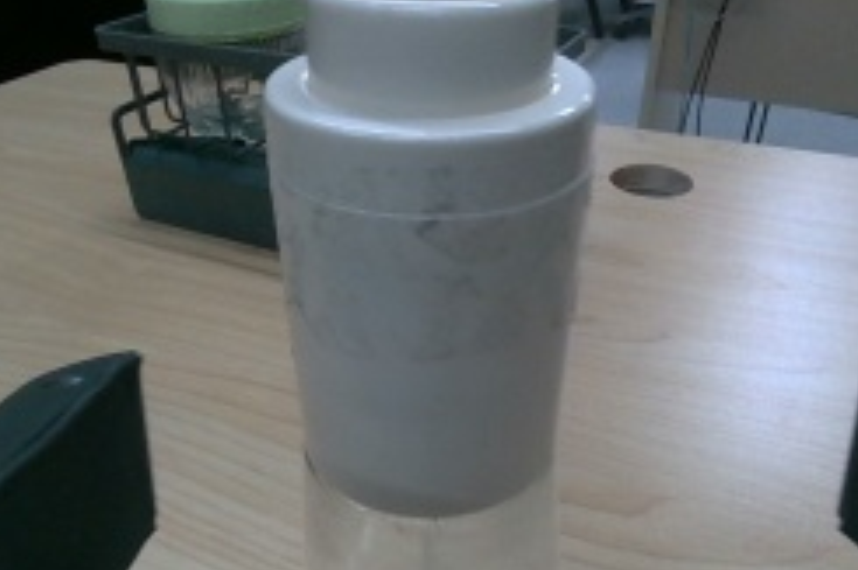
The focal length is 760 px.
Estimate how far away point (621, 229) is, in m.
0.41
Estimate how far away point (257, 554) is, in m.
0.24
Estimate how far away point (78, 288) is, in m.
0.37
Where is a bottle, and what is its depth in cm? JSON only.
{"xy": [425, 110], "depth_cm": 8.8}
